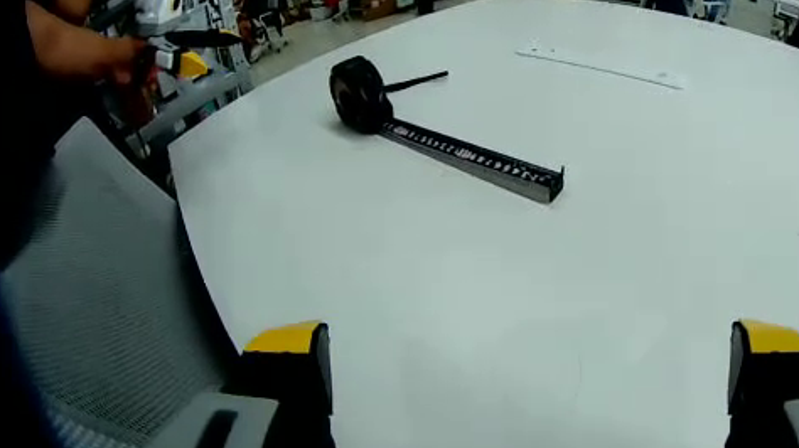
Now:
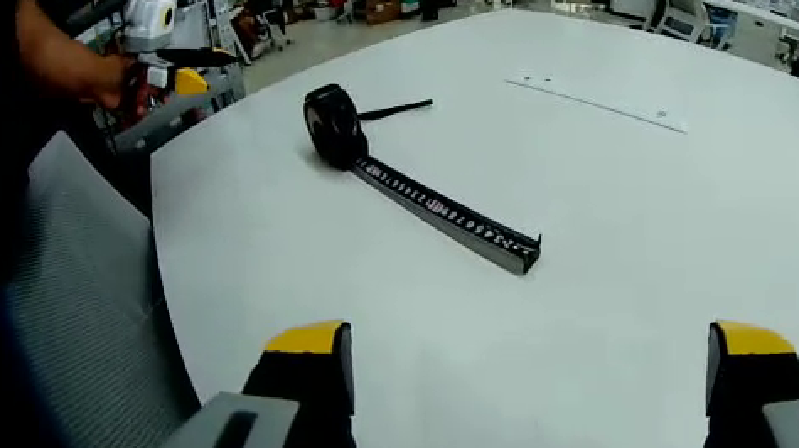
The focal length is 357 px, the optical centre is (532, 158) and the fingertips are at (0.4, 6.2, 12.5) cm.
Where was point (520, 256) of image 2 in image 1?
[546, 186]
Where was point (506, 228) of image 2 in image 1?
[531, 165]
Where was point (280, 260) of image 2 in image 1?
[315, 213]
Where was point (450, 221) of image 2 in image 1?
[479, 164]
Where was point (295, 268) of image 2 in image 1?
[331, 218]
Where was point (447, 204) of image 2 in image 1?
[475, 151]
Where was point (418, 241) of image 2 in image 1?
[447, 187]
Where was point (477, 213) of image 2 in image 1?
[504, 155]
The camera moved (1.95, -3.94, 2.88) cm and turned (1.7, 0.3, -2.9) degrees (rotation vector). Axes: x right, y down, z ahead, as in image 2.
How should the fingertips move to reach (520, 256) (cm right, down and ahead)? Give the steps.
Match in image 1: (546, 186)
Lens distortion: small
Without the rotation = (546, 186) rotated by (-1.7, -0.3, 2.9) degrees = (542, 197)
Parallax in y = 197 - 256 = -59 px
Pixels from centre = 197 - 158 = 39 px
Depth = (focal length * move down - pixels from centre * move ahead) / parallax = (357 * (-3.94) - 39 * 2.88) / (-59) = (-1406.58 - 112.32) / (-59) = -1518.9 / (-59) = 25.7 cm
Right of the camera = (x - centre x) * depth / focal length = (520 - 532) * 25.7 / 357 = -0.9 cm
Down from the camera = (y - centre y) * depth / focal length = (256 - 158) * 25.7 / 357 = 7.1 cm
From the fingertips = (right, down, depth) - fingertips = (-0.9, 7.1, 25.7) - (0.4, 6.2, 12.5) = (-1.3, 0.9, 13.2) cm
If I closed now, would that point be between the fingertips? no
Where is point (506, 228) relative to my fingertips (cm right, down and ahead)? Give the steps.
Match in image 1: (531, 165)
Lens distortion: small
Without the rotation = (531, 165) rotated by (-1.7, -0.3, 2.9) degrees = (529, 175)
Parallax in y = 175 - 228 = -53 px
Pixels from centre = 175 - 158 = 17 px
Depth = (focal length * move down - pixels from centre * move ahead) / parallax = (357 * (-3.94) - 17 * 2.88) / (-53) = (-1406.58 - 48.96) / (-53) = -1455.54 / (-53) = 27.5 cm
Right of the camera = (x - centre x) * depth / focal length = (506 - 532) * 27.5 / 357 = -2.0 cm
Down from the camera = (y - centre y) * depth / focal length = (228 - 158) * 27.5 / 357 = 5.4 cm
From the fingertips = (right, down, depth) - fingertips = (-2.0, 5.4, 27.5) - (0.4, 6.2, 12.5) = (-2.4, -0.8, 15.0) cm
If I closed now, would that point be between the fingertips? no
